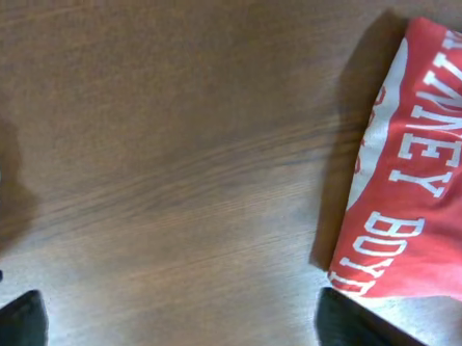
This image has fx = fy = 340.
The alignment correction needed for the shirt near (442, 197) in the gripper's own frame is 8.4 inches right and 2.2 inches down.
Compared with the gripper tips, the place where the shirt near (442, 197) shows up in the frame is higher.
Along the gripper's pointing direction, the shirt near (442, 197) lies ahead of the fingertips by 6.8 inches.
